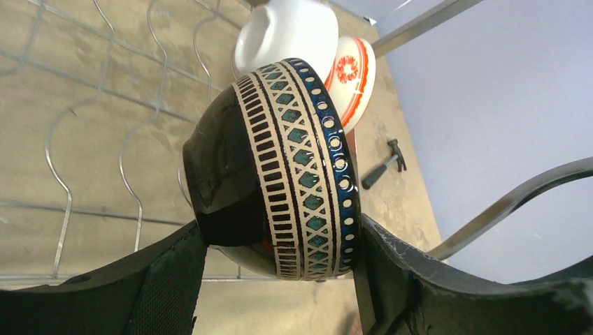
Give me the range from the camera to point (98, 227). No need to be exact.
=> About 8 inches
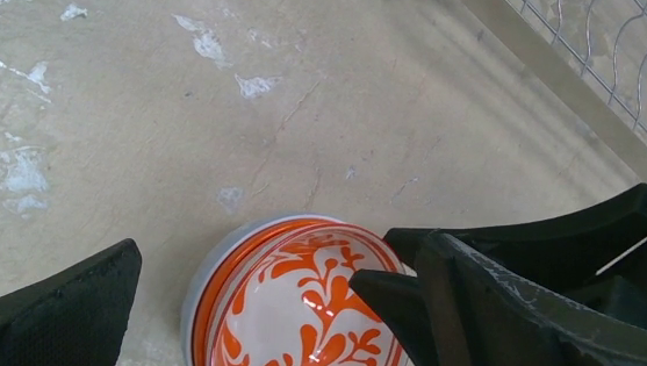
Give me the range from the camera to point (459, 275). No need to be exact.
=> About 5 inches
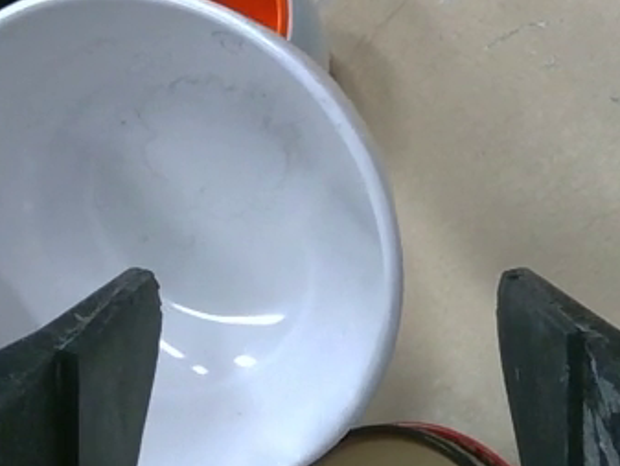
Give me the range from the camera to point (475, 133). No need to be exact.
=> About 14 inches
